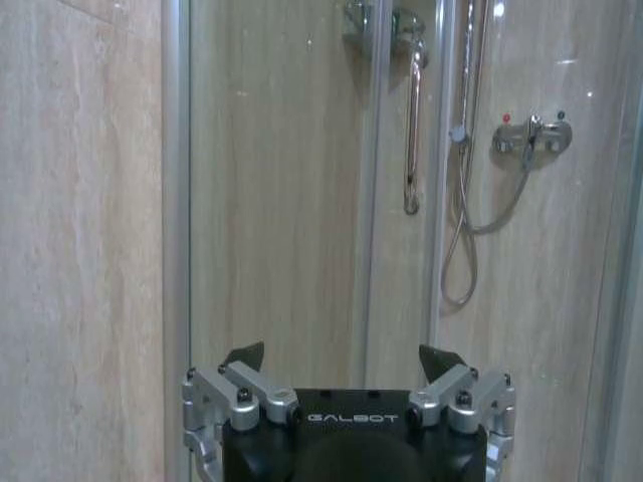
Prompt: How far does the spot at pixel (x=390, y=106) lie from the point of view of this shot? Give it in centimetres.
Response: About 107.2 cm from the camera.

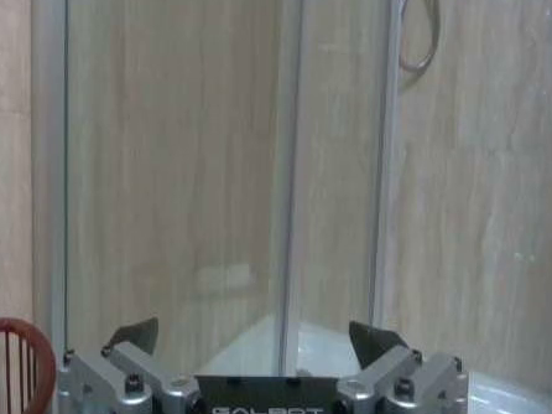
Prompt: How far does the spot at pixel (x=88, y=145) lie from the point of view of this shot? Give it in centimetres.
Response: About 46.5 cm from the camera.

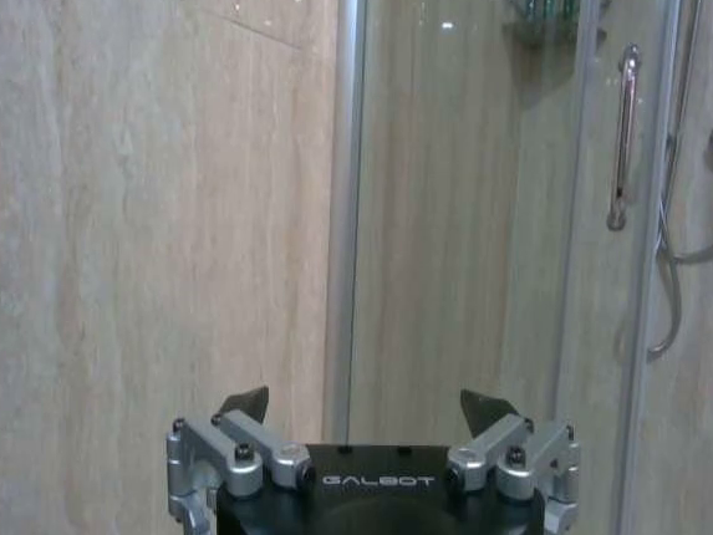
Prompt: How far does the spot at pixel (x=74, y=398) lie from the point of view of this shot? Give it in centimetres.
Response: About 43.8 cm from the camera.

